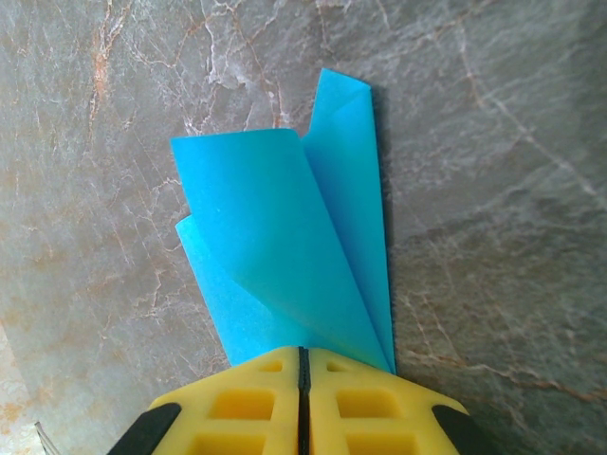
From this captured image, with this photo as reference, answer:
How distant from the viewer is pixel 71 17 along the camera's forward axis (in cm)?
12.7

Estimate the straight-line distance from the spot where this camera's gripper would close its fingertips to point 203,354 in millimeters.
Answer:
55

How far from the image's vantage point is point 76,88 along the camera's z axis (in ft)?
0.460

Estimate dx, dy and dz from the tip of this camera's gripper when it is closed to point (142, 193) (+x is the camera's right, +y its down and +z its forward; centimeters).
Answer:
(-5.7, -4.6, 3.5)

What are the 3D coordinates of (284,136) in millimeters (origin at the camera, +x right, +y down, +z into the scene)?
(-4, -16, 69)

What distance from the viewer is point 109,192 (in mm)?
146

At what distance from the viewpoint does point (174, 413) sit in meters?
0.061

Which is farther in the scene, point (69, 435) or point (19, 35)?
point (69, 435)

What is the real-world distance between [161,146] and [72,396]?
0.319 meters

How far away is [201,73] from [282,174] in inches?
1.64

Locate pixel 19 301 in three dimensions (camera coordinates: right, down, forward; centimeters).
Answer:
(-28.7, 7.7, 36.6)

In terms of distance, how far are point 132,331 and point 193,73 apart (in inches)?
5.19

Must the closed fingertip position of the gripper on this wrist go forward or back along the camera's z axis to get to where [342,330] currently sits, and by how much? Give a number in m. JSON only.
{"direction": "back", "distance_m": 0.018}

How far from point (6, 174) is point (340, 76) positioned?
28.5 cm

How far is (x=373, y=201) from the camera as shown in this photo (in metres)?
0.067

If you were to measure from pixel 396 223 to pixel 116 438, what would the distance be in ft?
0.936

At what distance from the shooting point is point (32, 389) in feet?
1.633

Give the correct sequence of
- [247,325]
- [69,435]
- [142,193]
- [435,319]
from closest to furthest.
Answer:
[435,319] → [247,325] → [142,193] → [69,435]

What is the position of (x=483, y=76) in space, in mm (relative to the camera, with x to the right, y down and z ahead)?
(25, -21, 51)

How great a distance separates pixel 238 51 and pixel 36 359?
467 mm

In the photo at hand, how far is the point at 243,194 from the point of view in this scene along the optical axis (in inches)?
2.66

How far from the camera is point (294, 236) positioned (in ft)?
0.229

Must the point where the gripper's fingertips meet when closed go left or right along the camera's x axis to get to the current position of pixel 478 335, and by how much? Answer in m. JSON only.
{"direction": "right", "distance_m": 0.029}

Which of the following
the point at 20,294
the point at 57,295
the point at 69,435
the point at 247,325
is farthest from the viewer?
the point at 69,435

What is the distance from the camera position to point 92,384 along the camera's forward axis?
0.259m

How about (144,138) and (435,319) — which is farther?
(144,138)
